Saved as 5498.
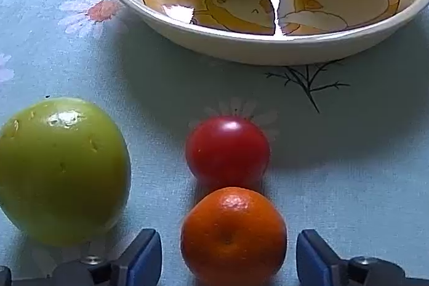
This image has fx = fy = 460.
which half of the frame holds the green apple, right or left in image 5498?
left
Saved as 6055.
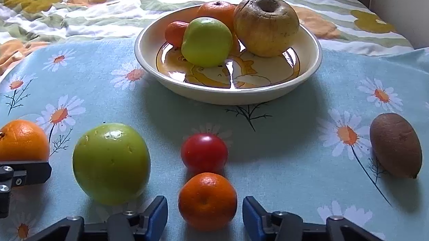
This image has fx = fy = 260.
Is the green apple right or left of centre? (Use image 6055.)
left
